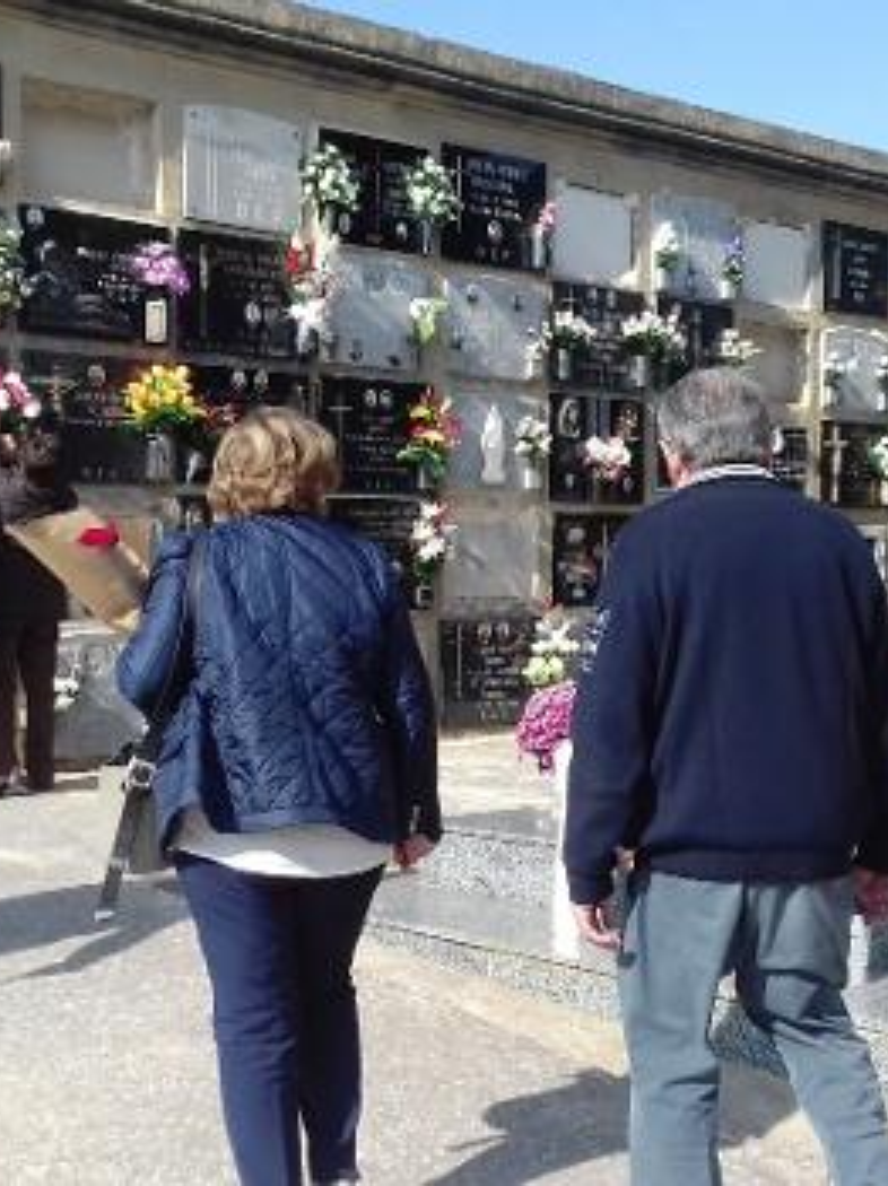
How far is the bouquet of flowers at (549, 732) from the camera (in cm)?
528.5
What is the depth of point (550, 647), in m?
7.117
